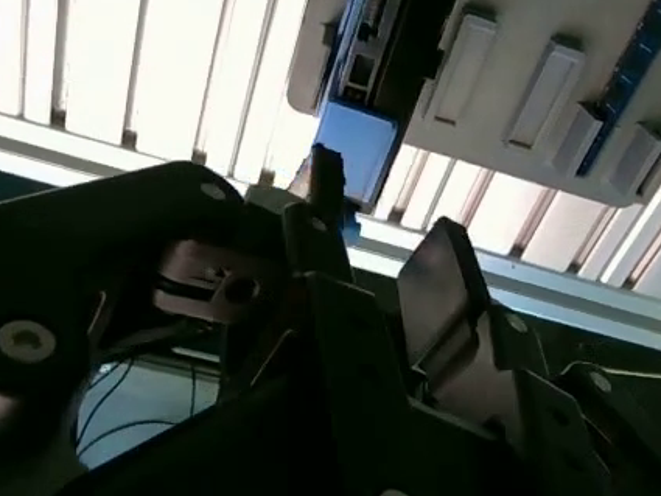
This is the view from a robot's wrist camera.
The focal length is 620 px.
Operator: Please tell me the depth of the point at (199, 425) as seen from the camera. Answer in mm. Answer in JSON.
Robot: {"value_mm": 75}
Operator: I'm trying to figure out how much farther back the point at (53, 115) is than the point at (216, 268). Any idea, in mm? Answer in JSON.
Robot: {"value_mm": 240}
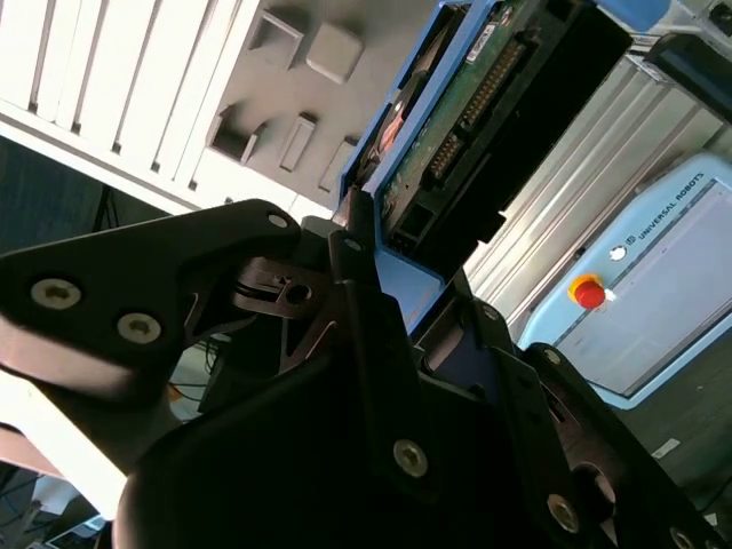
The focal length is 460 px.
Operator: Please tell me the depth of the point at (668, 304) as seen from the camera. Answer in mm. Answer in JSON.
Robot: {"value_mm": 506}
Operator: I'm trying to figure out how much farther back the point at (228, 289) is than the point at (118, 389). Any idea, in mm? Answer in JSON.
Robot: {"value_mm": 39}
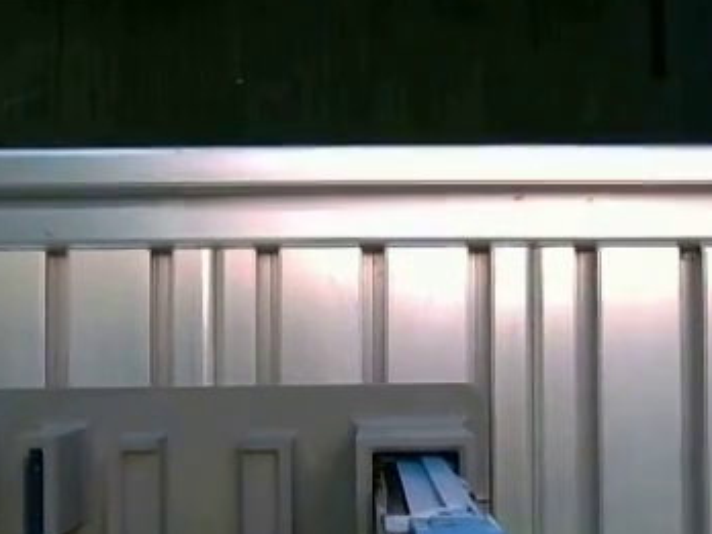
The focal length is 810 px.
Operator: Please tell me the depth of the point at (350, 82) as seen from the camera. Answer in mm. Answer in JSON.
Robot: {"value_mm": 1135}
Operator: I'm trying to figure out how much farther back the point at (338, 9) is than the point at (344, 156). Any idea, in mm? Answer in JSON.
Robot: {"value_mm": 838}
